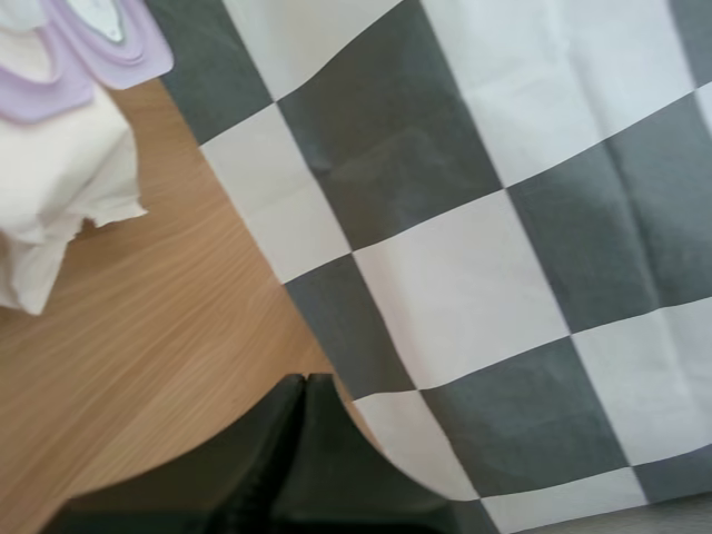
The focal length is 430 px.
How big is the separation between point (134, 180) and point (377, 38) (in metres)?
0.209

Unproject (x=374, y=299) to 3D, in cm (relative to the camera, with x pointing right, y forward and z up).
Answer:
(1.5, 42.5, -2.8)

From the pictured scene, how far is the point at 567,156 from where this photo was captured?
0.326m

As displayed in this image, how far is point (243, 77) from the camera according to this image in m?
0.385

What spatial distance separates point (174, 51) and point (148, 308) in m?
0.248

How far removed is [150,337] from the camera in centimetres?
27.1

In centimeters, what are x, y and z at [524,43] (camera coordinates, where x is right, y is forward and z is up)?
(11.9, 30.6, 16.3)

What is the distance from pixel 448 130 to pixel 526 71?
6.7 centimetres

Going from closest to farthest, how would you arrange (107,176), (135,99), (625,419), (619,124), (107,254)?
(107,176) → (107,254) → (619,124) → (135,99) → (625,419)

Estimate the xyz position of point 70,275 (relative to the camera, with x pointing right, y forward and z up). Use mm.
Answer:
(-160, 238, -2)

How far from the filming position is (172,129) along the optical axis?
376 millimetres

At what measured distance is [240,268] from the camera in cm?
38.9

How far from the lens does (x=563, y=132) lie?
321 millimetres

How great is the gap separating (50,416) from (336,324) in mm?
279

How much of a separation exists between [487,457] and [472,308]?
17.7cm

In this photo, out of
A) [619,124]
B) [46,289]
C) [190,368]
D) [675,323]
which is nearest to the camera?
[46,289]

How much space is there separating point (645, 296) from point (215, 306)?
35.7 cm

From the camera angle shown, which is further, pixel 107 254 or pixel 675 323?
pixel 675 323

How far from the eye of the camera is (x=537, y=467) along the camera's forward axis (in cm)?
44.5

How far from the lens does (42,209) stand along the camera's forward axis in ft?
0.538

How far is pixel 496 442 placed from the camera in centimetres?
44.5

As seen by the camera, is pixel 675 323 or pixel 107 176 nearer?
pixel 107 176
